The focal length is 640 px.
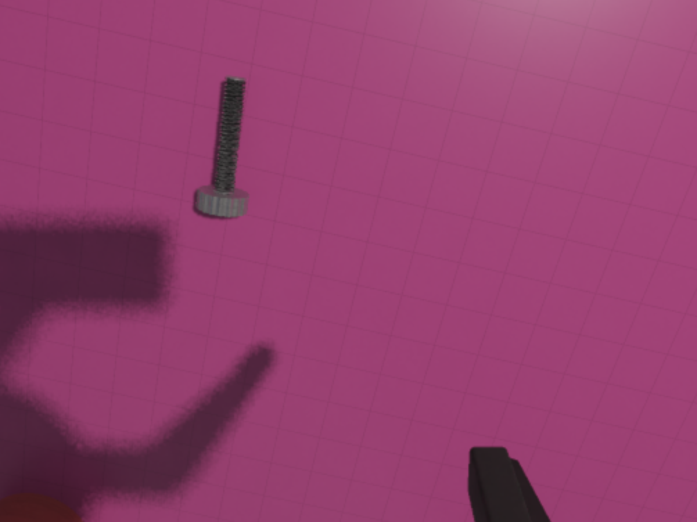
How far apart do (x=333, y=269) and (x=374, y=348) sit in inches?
1.54

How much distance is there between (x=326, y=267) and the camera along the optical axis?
26.0 centimetres

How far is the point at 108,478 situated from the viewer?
0.298 metres

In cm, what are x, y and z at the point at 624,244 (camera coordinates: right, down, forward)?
(10.7, -0.6, 25.2)

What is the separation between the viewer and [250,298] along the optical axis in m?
0.266

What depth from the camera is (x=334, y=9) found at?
228 millimetres

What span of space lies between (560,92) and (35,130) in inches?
7.75

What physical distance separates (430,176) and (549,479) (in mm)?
149

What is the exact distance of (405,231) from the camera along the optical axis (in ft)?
0.832

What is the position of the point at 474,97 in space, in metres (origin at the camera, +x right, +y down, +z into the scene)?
(0.046, -0.059, 0.236)

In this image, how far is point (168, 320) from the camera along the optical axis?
270 millimetres

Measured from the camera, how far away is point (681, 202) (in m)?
0.246

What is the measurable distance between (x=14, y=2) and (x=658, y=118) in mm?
236

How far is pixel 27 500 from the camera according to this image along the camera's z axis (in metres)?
0.297

